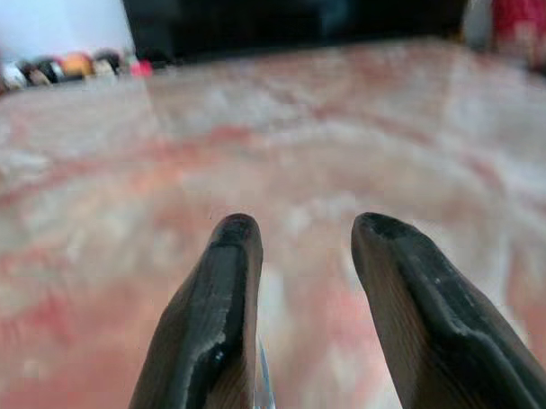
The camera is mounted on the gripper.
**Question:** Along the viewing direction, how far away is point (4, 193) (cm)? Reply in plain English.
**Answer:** Point (4, 193) sits 38.5 centimetres from the camera.

